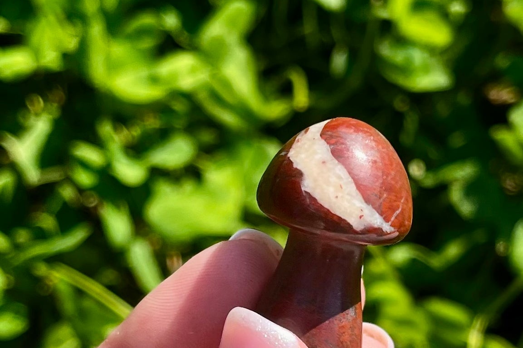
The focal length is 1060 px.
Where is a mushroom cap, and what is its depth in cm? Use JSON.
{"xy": [338, 184], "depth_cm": 12.7}
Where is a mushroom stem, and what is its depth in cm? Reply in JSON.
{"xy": [320, 301], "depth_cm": 13.7}
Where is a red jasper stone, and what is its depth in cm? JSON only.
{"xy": [330, 234], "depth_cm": 12.8}
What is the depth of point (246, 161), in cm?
17.9
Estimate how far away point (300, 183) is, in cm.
12.8
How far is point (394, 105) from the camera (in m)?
0.20
